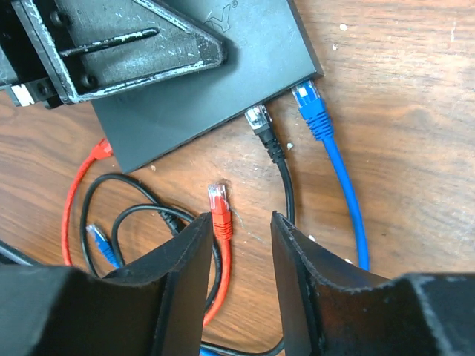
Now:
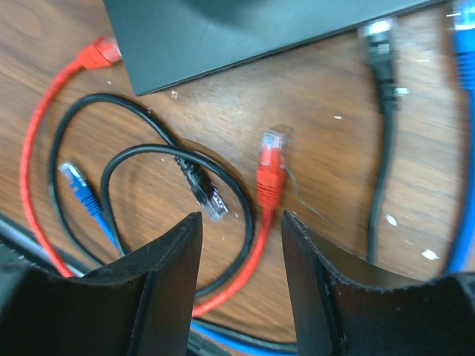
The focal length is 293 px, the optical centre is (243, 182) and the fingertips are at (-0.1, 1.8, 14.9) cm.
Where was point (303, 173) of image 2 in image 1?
[244, 211]
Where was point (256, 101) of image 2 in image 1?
[203, 166]
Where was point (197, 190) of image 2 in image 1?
[175, 233]
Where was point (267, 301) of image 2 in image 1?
[244, 319]
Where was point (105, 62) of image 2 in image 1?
[107, 154]
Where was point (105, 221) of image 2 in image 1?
[119, 266]
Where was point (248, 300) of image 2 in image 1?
[230, 319]
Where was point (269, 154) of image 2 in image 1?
[214, 200]
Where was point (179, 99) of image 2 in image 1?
[157, 171]
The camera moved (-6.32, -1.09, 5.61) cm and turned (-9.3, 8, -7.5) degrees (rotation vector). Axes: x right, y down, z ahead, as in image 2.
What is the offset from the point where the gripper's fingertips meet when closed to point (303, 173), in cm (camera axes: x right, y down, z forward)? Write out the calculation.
Same point in image 1: (244, 211)
Lens distortion: small
With the camera's turn undone = (244, 211) rotated by (9.3, -8, 7.5) degrees = (202, 161)
Disparity in x = 202 - 303 = -101 px
Pixels from centre = 202 - 243 = -41 px
Depth = (focal length * move right - pixels from centre * move ahead) / disparity = (293 * (-6.32) - (-41) * 5.61) / (-101) = (-1851.76 - (-230.01)) / (-101) = -1621.75 / (-101) = 16.1 cm
Right of the camera = (x - centre x) * depth / focal length = (303 - 243) * 16.1 / 293 = 3.3 cm
Down from the camera = (y - centre y) * depth / focal length = (173 - 182) * 16.1 / 293 = -0.5 cm
Offset = (right, down, depth) - fingertips = (3.3, -0.5, 16.1) - (-0.1, 1.8, 14.9) = (3.4, -2.3, 1.2) cm
Between the fingers? no
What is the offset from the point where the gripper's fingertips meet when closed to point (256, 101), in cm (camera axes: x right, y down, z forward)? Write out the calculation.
Same point in image 1: (203, 166)
Lens distortion: small
With the camera's turn undone = (203, 166) rotated by (9.3, -8, 7.5) degrees = (165, 108)
Disparity in x = 165 - 256 = -91 px
Pixels from centre = 165 - 243 = -78 px
Depth = (focal length * move right - pixels from centre * move ahead) / disparity = (293 * (-6.32) - (-78) * 5.61) / (-91) = (-1851.76 - (-437.58)) / (-91) = -1414.18 / (-91) = 15.5 cm
Right of the camera = (x - centre x) * depth / focal length = (256 - 243) * 15.5 / 293 = 0.7 cm
Down from the camera = (y - centre y) * depth / focal length = (101 - 182) * 15.5 / 293 = -4.3 cm
Offset = (right, down, depth) - fingertips = (0.7, -4.3, 15.5) - (-0.1, 1.8, 14.9) = (0.8, -6.1, 0.6) cm
Between the fingers? no
